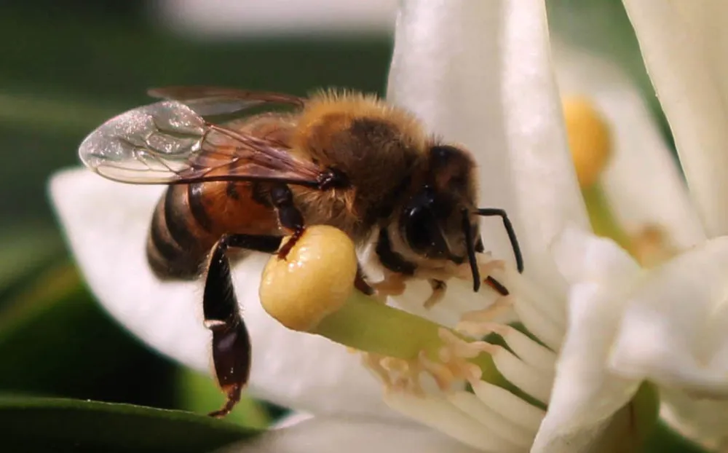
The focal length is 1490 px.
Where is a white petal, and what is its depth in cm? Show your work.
Position in the image: (178, 304)
Endpoints: (50, 190), (397, 414)
Size in pixels = sqrt((397 - 50)^2 + (414 - 190)^2) = 413 px
True size: about 1.7 cm
Depth = focal length * true size / size in pixels = 1490 * 1.7 / 413 = 6.1 cm
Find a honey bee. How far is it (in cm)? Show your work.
Position in the image: (290, 192)
Endpoints: (83, 159), (505, 214)
Size in pixels = sqrt((505 - 83)^2 + (214 - 159)^2) = 426 px
True size: about 1.5 cm
Depth = focal length * true size / size in pixels = 1490 * 1.5 / 426 = 5.2 cm
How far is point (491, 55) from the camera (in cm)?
5.5
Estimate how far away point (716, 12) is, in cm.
4.9
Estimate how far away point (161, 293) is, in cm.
6.3
